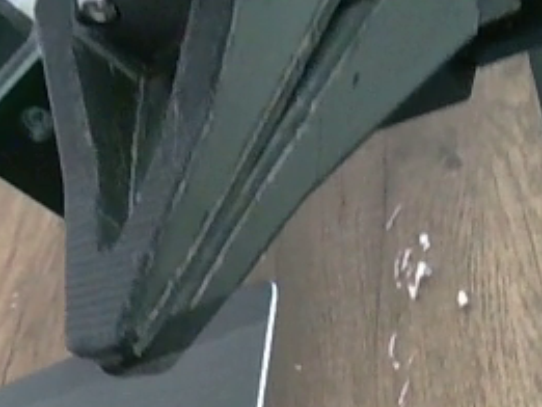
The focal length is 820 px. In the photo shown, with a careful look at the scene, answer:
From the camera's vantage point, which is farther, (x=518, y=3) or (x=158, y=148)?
(x=518, y=3)

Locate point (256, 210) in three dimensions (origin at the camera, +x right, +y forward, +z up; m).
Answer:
(-0.002, 0.119, -0.001)

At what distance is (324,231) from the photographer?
0.43 meters

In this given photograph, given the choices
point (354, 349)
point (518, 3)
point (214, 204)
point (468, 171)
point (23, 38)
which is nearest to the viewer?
point (214, 204)

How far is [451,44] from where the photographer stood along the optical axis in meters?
0.14

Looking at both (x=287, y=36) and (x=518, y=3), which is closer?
(x=287, y=36)

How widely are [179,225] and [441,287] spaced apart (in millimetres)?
284

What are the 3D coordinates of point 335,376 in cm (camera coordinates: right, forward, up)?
(2.8, 36.4, -7.7)

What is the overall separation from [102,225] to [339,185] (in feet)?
1.10

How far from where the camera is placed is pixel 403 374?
1.159 feet

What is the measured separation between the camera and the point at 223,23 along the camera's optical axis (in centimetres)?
11.4

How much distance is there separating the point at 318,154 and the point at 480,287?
0.27 metres

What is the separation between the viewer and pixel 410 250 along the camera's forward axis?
0.40 meters

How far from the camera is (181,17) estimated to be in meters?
0.14

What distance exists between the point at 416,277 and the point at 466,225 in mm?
36

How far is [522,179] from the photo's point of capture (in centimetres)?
40.9

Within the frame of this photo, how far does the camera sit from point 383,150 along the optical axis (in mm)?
459

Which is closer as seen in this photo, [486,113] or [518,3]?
[518,3]

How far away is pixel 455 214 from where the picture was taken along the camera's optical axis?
0.41 meters

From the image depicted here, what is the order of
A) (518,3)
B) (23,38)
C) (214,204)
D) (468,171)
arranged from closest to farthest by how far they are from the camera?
(214,204) < (518,3) < (23,38) < (468,171)

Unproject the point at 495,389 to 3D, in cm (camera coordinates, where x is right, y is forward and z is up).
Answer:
(8.8, 33.3, -7.4)

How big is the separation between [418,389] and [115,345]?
0.841 feet
